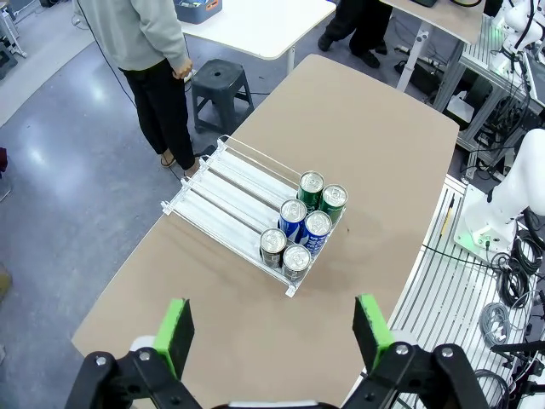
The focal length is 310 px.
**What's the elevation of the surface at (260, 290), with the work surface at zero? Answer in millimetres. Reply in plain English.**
Its height is 0 mm.

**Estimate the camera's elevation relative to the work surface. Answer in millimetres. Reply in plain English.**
It's 678 mm up.

